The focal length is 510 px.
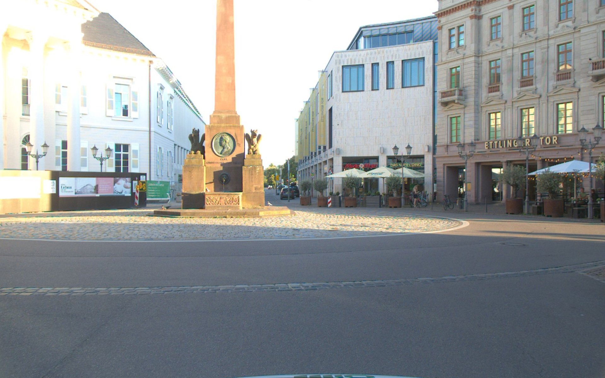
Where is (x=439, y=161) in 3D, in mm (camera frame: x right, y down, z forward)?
(11700, -2108, 45114)

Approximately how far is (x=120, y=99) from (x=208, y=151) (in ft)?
92.1

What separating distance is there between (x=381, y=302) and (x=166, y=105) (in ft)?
169

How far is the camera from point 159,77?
51.0 metres

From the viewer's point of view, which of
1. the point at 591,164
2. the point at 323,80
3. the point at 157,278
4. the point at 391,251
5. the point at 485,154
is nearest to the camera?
the point at 157,278

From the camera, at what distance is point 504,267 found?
32.0 ft

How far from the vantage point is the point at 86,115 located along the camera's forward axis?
4488 centimetres

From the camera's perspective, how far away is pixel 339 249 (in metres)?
11.8

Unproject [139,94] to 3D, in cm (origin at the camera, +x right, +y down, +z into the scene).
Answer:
(-1580, -816, 4775)

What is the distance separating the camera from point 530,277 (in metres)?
8.61

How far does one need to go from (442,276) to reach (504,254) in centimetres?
334

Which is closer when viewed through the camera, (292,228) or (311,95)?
(292,228)

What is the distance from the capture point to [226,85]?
923 inches

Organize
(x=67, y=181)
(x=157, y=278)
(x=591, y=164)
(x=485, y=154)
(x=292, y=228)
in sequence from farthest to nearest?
1. (x=485, y=154)
2. (x=67, y=181)
3. (x=591, y=164)
4. (x=292, y=228)
5. (x=157, y=278)

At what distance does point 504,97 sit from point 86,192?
1266 inches

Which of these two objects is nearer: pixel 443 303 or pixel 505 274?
pixel 443 303

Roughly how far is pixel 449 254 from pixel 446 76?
36.0m

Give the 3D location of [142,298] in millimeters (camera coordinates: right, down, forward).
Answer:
(-2234, 1454, 6898)

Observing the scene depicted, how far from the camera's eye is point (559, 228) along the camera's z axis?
18.1 meters

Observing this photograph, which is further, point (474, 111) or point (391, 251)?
point (474, 111)

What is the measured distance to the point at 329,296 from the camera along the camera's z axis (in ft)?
23.2

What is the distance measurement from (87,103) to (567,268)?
43627mm

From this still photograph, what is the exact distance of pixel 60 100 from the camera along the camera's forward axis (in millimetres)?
43234
